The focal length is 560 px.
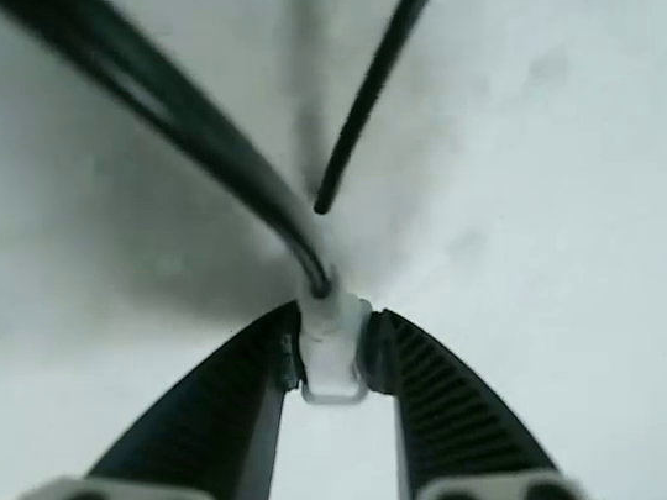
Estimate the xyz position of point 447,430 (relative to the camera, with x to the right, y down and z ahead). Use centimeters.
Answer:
(1.9, 3.0, 9.2)

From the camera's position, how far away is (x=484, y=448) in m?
0.088

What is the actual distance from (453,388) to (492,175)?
0.185 feet

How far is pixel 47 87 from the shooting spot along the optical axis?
0.259 ft

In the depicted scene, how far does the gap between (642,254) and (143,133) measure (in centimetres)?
18.7

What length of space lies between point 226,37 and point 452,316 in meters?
0.106

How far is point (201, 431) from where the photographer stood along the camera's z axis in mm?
92

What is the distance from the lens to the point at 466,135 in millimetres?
123

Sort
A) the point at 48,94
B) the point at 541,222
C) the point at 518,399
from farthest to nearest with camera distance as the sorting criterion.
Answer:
the point at 518,399
the point at 541,222
the point at 48,94

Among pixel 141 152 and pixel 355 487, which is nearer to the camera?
pixel 141 152

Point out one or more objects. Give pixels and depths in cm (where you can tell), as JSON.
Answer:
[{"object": "small white plug", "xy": [331, 356], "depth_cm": 12.4}, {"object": "black cord", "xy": [141, 91]}]

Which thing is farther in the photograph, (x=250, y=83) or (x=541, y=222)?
(x=541, y=222)

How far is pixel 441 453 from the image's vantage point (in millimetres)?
87

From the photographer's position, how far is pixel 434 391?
0.334ft

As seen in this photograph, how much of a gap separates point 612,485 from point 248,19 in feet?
1.203

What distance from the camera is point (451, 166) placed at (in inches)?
4.99

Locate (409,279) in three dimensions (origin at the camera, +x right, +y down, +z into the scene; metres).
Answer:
(0.020, 0.008, 0.144)

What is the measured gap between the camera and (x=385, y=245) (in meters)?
0.132
